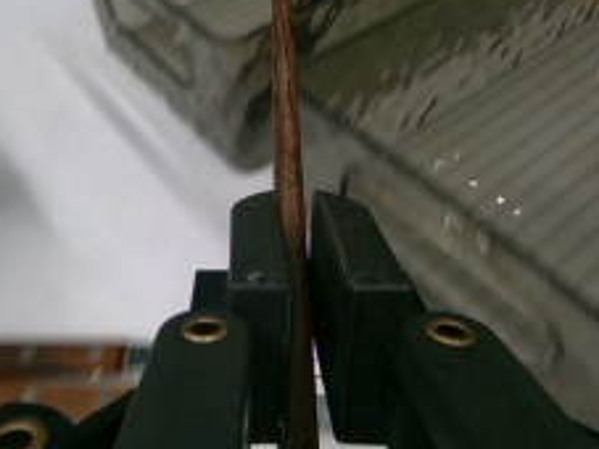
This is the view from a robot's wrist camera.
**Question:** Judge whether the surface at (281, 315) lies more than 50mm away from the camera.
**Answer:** Yes

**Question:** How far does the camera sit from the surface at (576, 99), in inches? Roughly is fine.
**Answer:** 12in

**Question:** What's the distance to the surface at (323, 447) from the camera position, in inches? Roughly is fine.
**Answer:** 8in

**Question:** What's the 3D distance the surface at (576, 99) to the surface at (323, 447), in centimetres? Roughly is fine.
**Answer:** 22cm

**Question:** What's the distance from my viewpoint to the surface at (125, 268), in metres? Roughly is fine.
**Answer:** 0.24m

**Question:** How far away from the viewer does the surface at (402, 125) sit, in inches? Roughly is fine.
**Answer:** 11in

